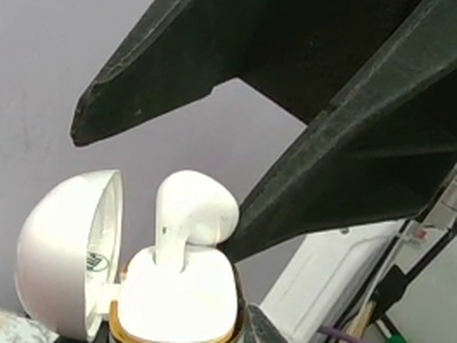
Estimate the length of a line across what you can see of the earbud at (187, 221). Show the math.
Actual size: about 1.7 cm
Opposite edges: (155, 220), (235, 223)
Apparent size = sqrt((235 - 155)^2 + (223 - 220)^2) = 80 px
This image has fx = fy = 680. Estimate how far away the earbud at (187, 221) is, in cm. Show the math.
Depth = focal length * actual size / apparent size = 680 * 1.7 / 80 = 14.4 cm
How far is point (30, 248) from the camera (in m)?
0.108
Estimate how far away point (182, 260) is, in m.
0.130
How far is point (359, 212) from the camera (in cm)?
18.7
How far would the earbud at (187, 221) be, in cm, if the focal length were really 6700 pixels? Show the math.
Depth = focal length * actual size / apparent size = 6700 * 1.7 / 80 = 142.4 cm
